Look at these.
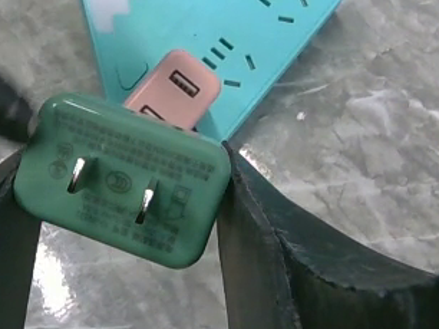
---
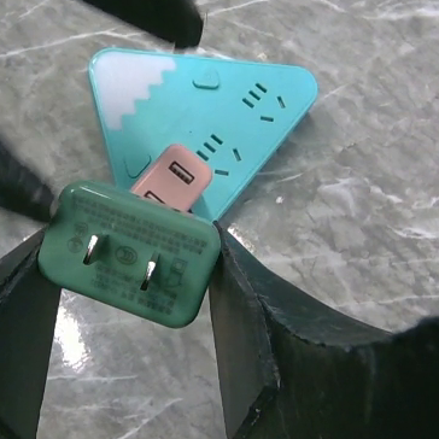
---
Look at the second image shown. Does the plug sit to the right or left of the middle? Left.
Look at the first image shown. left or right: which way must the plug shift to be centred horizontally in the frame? Right.
